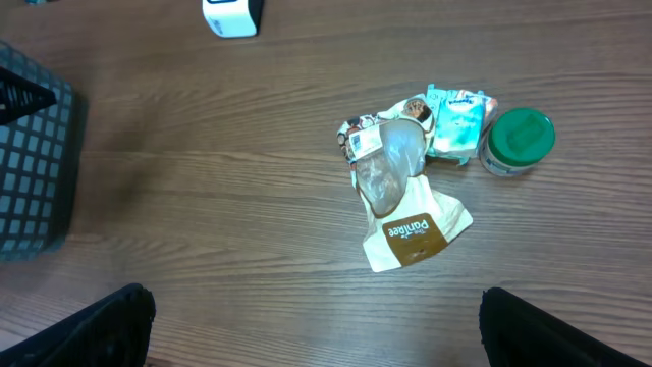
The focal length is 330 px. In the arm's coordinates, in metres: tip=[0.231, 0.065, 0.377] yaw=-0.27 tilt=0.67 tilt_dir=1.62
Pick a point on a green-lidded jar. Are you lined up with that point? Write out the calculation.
Green-lidded jar: pixel (520, 142)
Going straight down, the gripper lands at: (390, 261)
Gap right in the image ≈ 0.152 m
Gap up in the image ≈ 0.137 m
Image right, in the arm's axes = (cos(yaw), sin(yaw)) = (cos(-0.27), sin(-0.27)) = (0.964, -0.267)
Image up, in the arm's axes = (-sin(yaw), cos(yaw)) = (0.267, 0.964)
Move = gap right × image right + gap up × image up = 0.152 × (0.964, -0.267) + 0.137 × (0.267, 0.964) = (0.183, 0.091) m
Goal = tip + move = (0.231, 0.065) + (0.183, 0.091) = (0.414, 0.156) m
Length of the move = √(0.183² + 0.091²) = 0.204 m
Lined up (within 0.02 m)? 0.204 ≥ 0.02, so no
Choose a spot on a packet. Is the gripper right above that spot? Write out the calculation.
Packet: pixel (418, 218)
Going straight down, the gripper lands at: (390, 261)
Gap right in the image ≈ 0.037 m
Gap up in the image ≈ 0.054 m
Image right, in the arm's axes = (cos(yaw), sin(yaw)) = (cos(-0.27), sin(-0.27)) = (0.964, -0.267)
Image up, in the arm's axes = (-sin(yaw), cos(yaw)) = (0.267, 0.964)
Move = gap right × image right + gap up × image up = 0.037 × (0.964, -0.267) + 0.054 × (0.267, 0.964) = (0.050, 0.042) m
Goal = tip + move = (0.231, 0.065) + (0.050, 0.042) = (0.281, 0.107) m
Length of the move = √(0.050² + 0.042²) = 0.065 m
Lined up (within 0.02 m)? 0.065 ≥ 0.02, so no
